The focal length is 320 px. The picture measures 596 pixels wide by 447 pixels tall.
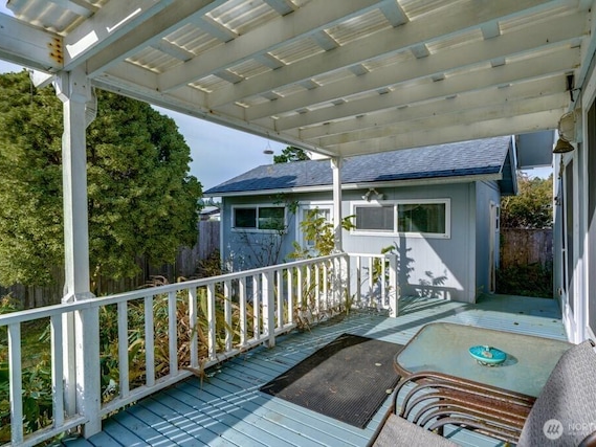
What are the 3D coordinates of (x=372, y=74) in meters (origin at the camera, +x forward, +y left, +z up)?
(3.08, -0.72, 1.43)

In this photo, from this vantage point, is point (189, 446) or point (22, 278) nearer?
point (189, 446)

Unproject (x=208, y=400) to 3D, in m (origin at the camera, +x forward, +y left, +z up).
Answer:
(2.87, 0.78, -1.55)

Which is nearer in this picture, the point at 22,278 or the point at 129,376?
the point at 129,376

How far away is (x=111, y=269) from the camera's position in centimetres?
681

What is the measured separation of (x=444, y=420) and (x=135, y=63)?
3.63 m

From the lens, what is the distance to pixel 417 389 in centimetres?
179

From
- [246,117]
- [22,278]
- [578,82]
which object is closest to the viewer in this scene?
[578,82]

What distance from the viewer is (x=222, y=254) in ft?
32.6

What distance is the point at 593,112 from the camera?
7.66 feet

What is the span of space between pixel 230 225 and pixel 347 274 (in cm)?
508

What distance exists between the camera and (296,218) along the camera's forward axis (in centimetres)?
841

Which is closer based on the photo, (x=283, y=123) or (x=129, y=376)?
(x=129, y=376)

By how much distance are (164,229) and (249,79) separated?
520 centimetres

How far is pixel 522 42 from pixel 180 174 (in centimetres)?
690

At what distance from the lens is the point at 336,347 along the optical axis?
3925 millimetres

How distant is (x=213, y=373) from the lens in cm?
338

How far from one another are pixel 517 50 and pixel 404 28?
92cm

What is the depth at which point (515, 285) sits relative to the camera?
8397mm

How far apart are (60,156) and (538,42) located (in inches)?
295

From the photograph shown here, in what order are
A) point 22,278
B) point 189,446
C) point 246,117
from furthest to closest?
1. point 22,278
2. point 246,117
3. point 189,446

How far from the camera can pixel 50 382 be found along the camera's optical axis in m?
2.79

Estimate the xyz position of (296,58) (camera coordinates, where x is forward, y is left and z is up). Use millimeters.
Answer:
(2921, 5, 1492)
